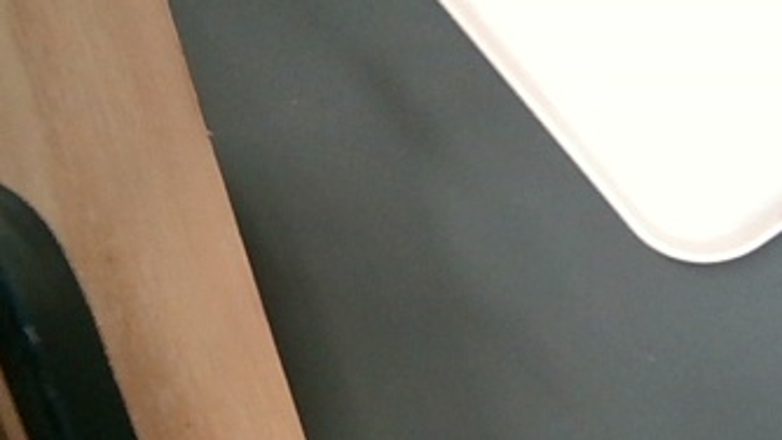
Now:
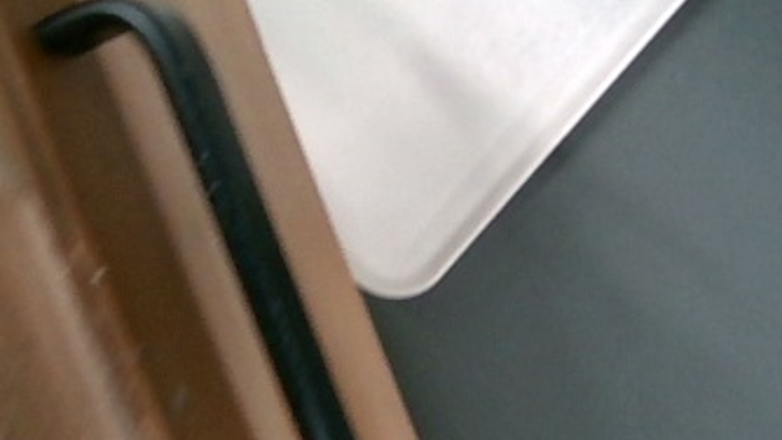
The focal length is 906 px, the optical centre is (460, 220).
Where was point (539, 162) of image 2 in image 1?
out of view
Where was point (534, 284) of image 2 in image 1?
out of view
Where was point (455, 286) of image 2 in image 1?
[772, 255]
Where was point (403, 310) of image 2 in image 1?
[694, 275]
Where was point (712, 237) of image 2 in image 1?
out of view
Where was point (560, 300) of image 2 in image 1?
out of view
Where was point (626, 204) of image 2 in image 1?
out of view
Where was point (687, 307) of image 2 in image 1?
out of view
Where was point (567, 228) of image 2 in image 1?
out of view
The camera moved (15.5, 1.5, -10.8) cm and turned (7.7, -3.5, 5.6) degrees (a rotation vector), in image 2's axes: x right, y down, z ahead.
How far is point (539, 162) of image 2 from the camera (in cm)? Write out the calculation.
Match in image 1: out of view, so can't triangulate
Depth by eye ~ 43.2 cm
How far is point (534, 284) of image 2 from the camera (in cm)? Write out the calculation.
Match in image 1: out of view, so can't triangulate
Depth by eye ~ 45.0 cm
